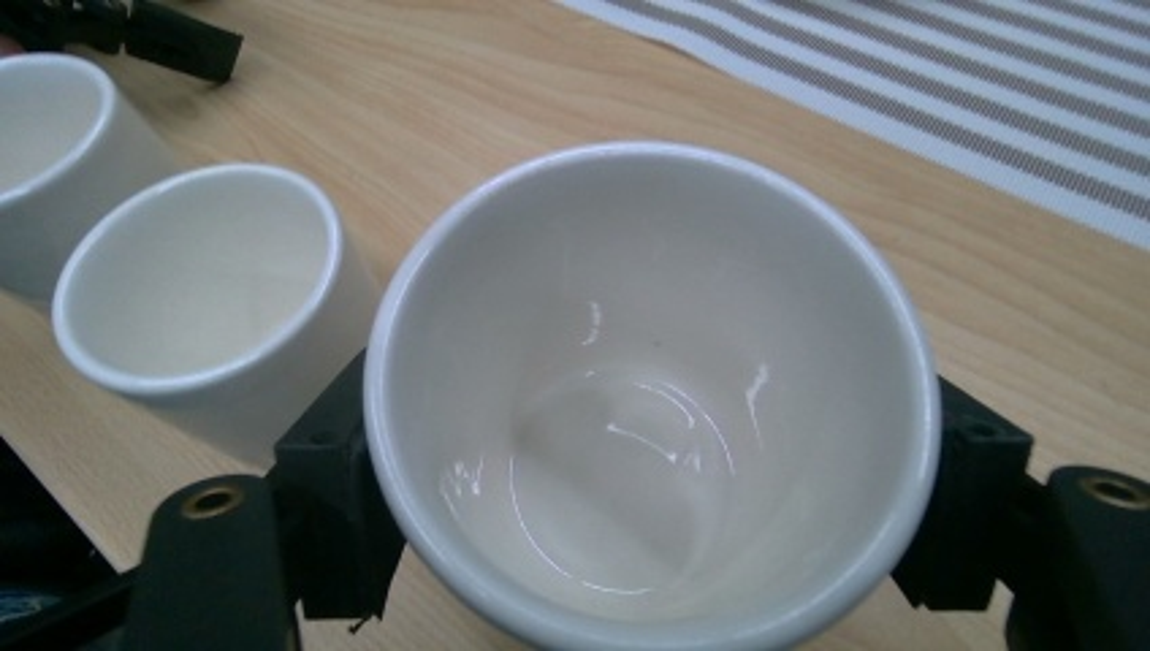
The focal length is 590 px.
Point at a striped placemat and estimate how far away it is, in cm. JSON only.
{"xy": [999, 85], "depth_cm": 25.4}
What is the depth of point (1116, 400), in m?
0.182
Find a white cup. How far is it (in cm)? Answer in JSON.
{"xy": [212, 307], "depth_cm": 16.4}
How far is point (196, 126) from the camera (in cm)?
25.8
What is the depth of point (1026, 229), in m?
0.215
